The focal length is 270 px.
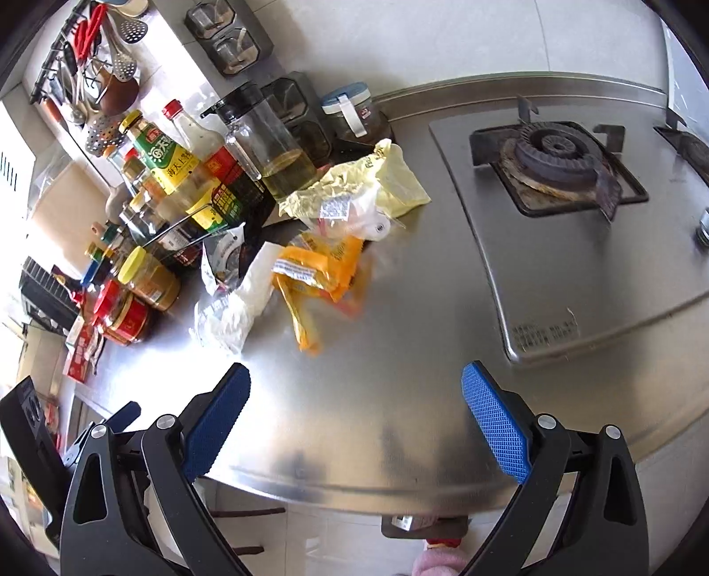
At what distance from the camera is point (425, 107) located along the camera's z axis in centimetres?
41.8

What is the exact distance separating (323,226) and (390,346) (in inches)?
5.02

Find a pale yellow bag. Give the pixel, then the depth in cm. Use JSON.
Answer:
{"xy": [380, 184], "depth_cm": 25.4}

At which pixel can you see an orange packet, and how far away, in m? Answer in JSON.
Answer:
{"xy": [319, 275], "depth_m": 0.236}

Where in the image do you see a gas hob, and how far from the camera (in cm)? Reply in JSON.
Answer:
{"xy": [558, 163], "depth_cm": 20.0}

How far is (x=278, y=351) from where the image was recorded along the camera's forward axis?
251mm

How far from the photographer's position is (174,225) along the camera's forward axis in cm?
33.2

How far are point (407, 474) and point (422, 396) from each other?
57 mm

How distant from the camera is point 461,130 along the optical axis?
330 millimetres

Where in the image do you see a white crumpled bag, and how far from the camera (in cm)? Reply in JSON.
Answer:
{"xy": [239, 310], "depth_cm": 25.7}

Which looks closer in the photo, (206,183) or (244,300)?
(244,300)

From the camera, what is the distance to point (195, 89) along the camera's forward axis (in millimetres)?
290

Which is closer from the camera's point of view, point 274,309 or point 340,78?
point 274,309

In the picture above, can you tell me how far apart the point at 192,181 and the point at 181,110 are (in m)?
0.130

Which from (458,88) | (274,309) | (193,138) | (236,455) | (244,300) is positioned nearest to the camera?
(236,455)

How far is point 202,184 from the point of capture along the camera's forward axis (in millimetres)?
302

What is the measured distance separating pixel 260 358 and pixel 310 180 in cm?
25.4

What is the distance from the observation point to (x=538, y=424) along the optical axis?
64 mm

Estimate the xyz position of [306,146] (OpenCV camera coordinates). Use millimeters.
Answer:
(-81, -250, 420)

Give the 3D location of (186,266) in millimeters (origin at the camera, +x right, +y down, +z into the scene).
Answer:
(-298, -43, 419)

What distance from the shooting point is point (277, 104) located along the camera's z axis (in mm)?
352
